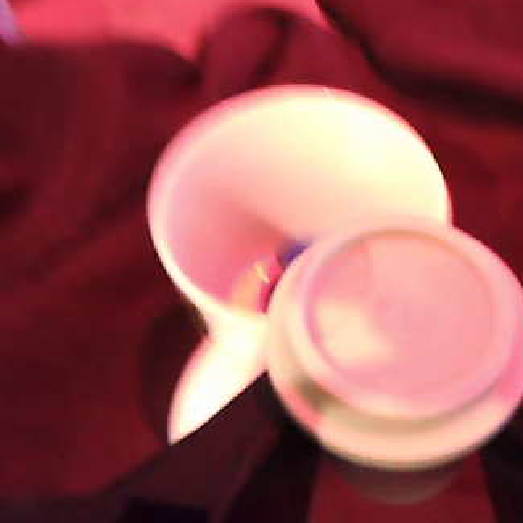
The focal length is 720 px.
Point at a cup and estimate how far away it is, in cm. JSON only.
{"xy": [401, 340], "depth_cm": 9.5}
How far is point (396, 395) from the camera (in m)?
0.090
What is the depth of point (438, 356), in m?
0.094
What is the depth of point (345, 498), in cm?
22.7
